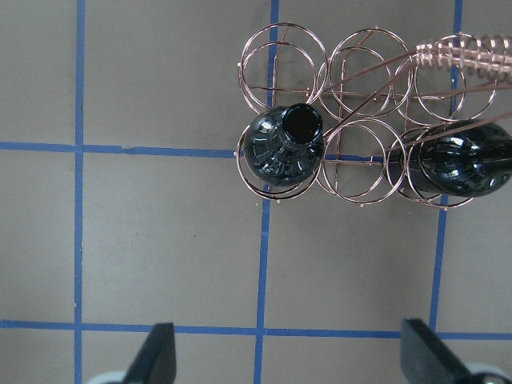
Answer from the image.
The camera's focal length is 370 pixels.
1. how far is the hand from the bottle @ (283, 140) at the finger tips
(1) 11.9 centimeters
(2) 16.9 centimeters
(1)
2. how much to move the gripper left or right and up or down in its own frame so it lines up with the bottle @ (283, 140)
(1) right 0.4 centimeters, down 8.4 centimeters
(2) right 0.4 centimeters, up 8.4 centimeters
(2)
